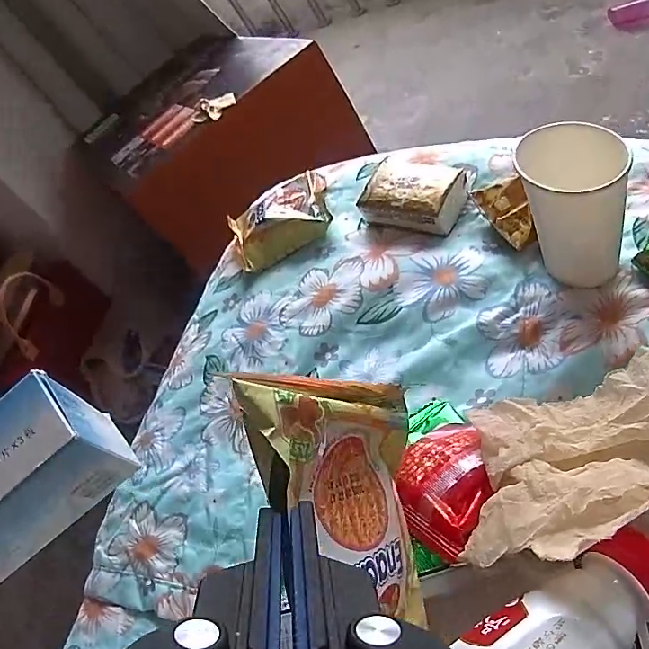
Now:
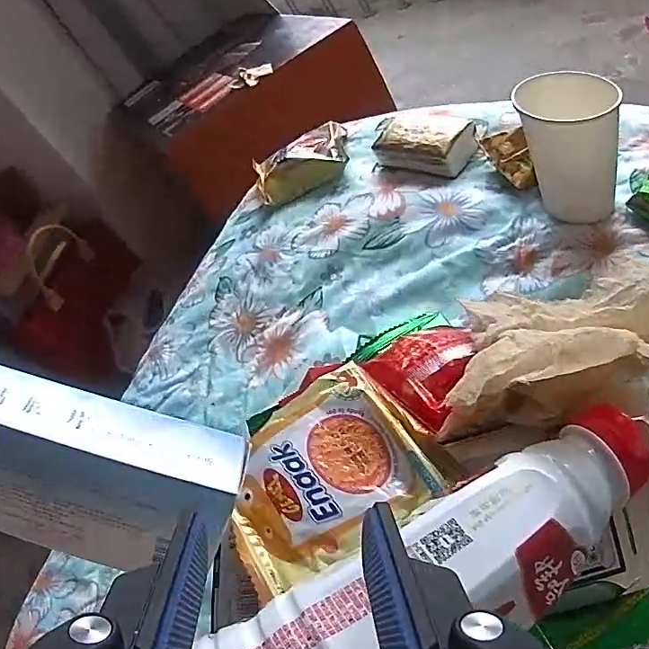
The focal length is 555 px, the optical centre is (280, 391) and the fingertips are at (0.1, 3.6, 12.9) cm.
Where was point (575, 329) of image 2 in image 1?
[591, 464]
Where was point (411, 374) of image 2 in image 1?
[427, 488]
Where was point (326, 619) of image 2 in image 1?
out of view
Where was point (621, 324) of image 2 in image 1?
[646, 439]
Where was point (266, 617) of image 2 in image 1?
out of view
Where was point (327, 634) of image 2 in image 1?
out of view
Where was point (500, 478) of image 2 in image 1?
[532, 629]
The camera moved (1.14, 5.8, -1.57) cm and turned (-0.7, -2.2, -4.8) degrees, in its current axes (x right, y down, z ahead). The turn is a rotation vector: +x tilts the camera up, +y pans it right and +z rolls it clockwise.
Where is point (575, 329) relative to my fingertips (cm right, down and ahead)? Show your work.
In image 1: (591, 464)
Lens distortion: too large to triangulate
Depth: about 20.6 cm
Right of the camera: about 12.3 cm
Down from the camera: about -2.6 cm
From the fingertips = (right, down, depth) - fingertips = (12.3, -2.6, 20.6) - (0.1, 3.6, 12.9) = (12.2, -6.2, 7.7) cm
Between the fingers? no
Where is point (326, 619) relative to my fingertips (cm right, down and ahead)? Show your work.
In image 1: out of view, so can't triangulate
Depth: about 16.3 cm
Right of the camera: about 1.4 cm
Down from the camera: about 7.2 cm
From the fingertips = (right, down, depth) - fingertips = (1.4, 7.2, 16.3) - (0.1, 3.6, 12.9) = (1.3, 3.6, 3.4) cm
Between the fingers? no
